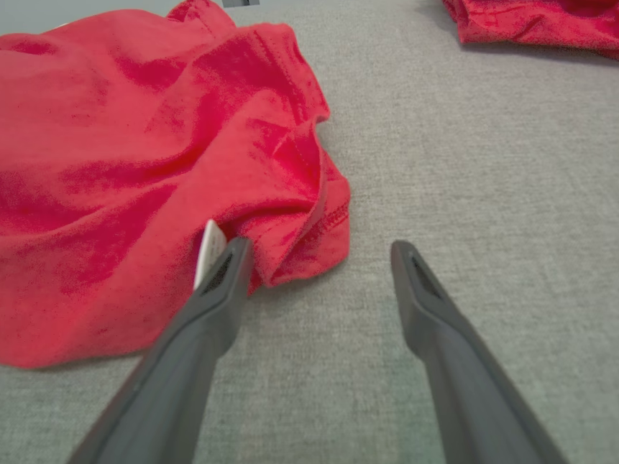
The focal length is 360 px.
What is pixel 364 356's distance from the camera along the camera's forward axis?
0.10 m

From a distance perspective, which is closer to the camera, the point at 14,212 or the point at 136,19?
the point at 14,212

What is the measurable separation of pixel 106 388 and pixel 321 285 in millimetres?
73

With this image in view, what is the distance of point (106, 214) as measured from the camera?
123mm

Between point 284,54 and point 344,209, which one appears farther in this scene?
point 284,54

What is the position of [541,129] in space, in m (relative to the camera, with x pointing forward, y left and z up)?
(0.162, -0.112, 0.049)

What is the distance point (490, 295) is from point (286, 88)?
0.12m

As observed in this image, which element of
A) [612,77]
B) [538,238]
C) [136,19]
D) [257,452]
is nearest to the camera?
[257,452]

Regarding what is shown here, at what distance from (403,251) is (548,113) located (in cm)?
13.5

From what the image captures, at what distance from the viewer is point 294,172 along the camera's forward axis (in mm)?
133

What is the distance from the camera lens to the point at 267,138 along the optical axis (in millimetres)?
142

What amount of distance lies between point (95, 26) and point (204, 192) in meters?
0.22

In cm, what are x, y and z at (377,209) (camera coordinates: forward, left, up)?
(13.9, -2.7, 0.9)

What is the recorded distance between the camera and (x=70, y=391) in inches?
4.21

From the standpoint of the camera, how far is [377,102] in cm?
18.6

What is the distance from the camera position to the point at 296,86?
6.06 inches

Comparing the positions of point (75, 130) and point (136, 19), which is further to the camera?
point (136, 19)

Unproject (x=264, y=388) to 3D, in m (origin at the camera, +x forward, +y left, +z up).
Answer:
(0.101, 0.013, -0.045)

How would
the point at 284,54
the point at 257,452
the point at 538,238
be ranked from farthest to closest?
the point at 284,54, the point at 538,238, the point at 257,452

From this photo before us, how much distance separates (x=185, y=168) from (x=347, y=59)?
0.13 m

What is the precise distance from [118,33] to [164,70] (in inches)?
2.91

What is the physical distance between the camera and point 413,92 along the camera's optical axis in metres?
0.19

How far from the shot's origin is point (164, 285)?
0.11 meters
